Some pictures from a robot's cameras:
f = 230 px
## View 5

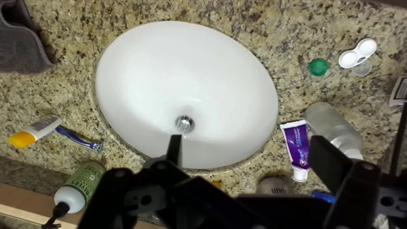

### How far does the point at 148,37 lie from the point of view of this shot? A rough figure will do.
The depth at the point at 148,37 is 47 centimetres.

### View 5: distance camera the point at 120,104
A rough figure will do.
The point at 120,104 has a depth from the camera of 55 centimetres.

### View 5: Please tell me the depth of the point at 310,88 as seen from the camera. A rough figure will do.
The point at 310,88 has a depth from the camera of 46 centimetres.

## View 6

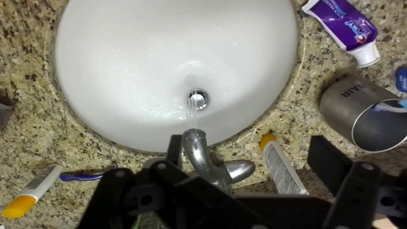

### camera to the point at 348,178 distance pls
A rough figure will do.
In this image, the depth of the point at 348,178 is roughly 10 centimetres.

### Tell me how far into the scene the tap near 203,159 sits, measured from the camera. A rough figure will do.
The depth at the tap near 203,159 is 37 centimetres.

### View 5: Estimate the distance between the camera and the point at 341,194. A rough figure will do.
The z-distance from the camera to the point at 341,194 is 9 centimetres.

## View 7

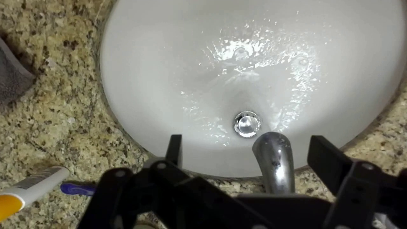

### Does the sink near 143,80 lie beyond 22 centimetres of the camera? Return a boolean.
true

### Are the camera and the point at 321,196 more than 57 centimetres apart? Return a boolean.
false

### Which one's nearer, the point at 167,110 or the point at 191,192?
Between the point at 167,110 and the point at 191,192, the one more in the foreground is the point at 191,192.

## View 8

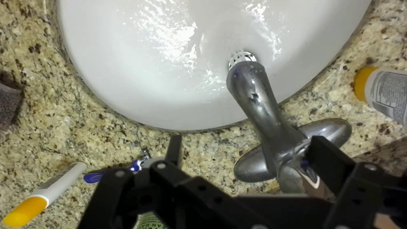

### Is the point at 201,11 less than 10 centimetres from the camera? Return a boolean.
false

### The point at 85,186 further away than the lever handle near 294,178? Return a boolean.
true

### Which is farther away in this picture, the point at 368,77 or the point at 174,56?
Of the point at 368,77 and the point at 174,56, the more remote from the camera is the point at 174,56.

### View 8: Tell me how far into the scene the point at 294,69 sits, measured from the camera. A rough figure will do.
The point at 294,69 has a depth from the camera of 29 centimetres.

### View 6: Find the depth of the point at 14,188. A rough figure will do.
Seen from the camera, the point at 14,188 lies at a depth of 48 centimetres.

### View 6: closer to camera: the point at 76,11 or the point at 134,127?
Between the point at 76,11 and the point at 134,127, the one that comes first in depth is the point at 76,11.

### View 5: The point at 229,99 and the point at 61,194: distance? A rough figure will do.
The estimated distance from the point at 61,194 to the point at 229,99 is 41 centimetres.

